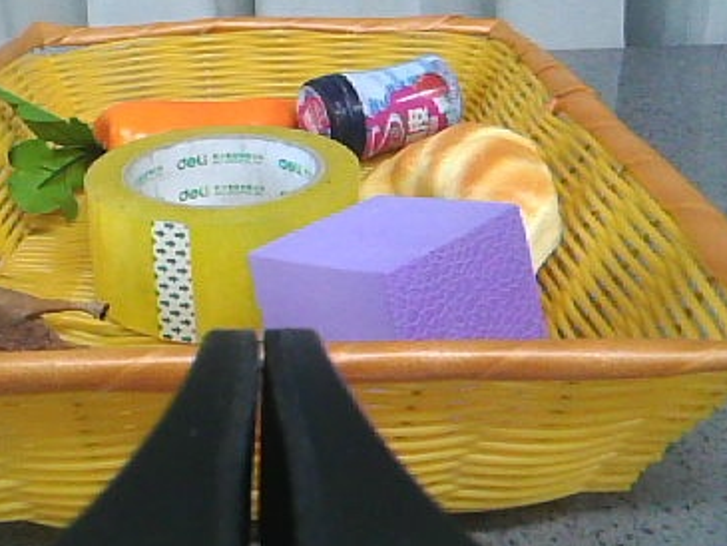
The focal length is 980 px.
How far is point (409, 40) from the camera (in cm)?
57.0
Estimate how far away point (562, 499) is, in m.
0.281
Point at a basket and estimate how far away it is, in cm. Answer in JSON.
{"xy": [668, 311], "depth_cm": 28.3}
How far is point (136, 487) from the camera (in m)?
0.074
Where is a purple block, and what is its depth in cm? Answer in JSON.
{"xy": [389, 270], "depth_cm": 24.9}
